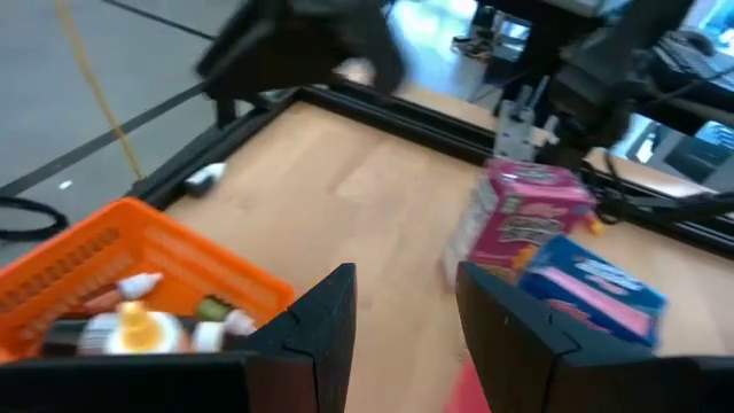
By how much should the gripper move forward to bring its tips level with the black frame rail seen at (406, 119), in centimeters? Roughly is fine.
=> 43 centimeters.
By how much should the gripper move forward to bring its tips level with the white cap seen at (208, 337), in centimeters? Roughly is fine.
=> 9 centimeters.
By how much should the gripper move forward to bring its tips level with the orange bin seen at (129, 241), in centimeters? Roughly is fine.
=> 15 centimeters.
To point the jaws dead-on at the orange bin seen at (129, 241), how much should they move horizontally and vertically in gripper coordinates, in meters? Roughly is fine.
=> Move 0.19 meters left and 0.06 meters down.
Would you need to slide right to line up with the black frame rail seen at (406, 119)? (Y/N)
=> Y.
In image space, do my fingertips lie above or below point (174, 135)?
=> The fingertips appear below point (174, 135) in the frame.
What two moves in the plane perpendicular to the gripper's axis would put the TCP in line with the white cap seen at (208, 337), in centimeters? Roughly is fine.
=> It's 11 centimeters left and 10 centimeters down in the gripper's frame.
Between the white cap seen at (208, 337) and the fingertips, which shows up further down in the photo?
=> The white cap seen at (208, 337) is further down in the photo.
